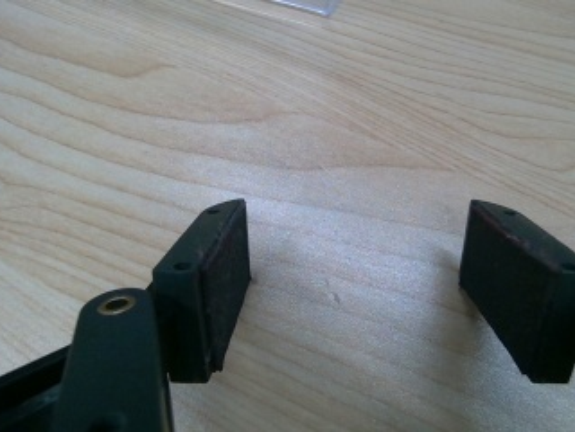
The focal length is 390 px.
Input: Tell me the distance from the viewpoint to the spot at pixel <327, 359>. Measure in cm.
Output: 9.9 centimetres.
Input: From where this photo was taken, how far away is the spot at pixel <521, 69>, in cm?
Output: 14.1 centimetres.
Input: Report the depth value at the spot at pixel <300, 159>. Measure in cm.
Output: 12.9 centimetres.
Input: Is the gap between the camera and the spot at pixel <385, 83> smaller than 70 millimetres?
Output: No.
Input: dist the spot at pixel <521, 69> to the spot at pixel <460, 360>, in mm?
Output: 113 millimetres.
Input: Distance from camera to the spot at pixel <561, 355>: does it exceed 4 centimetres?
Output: Yes.
